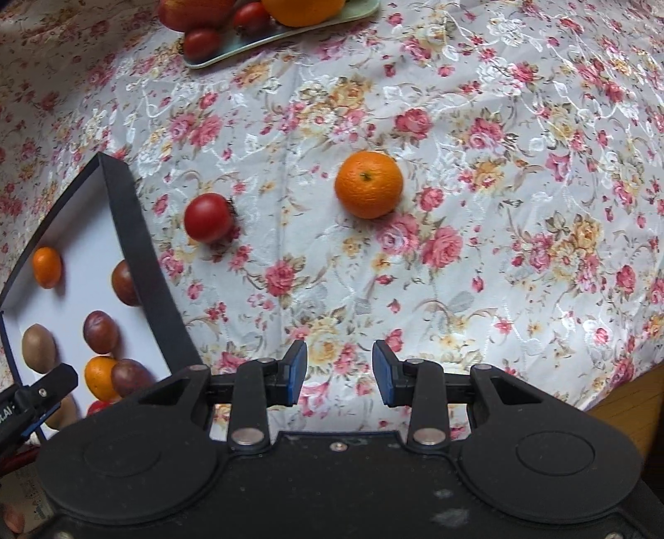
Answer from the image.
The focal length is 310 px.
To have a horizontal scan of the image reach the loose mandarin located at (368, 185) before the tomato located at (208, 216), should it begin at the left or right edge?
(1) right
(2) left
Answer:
(1)
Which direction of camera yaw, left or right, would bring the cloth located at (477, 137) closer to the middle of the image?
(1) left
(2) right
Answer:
(2)
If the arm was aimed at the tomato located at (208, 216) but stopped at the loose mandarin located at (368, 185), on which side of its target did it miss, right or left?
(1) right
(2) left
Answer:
(1)
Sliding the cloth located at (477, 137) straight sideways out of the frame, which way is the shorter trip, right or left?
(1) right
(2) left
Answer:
(1)
